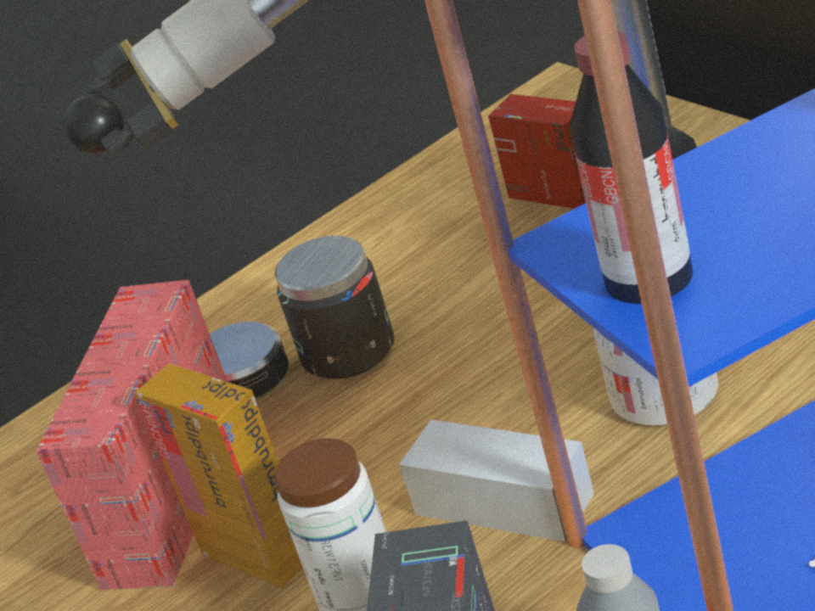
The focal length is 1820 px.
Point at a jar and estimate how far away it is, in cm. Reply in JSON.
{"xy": [330, 520], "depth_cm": 124.8}
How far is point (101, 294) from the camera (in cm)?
303.8
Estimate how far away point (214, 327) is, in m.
1.709
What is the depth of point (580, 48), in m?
1.041
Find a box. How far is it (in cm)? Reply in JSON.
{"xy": [118, 441], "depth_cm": 135.2}
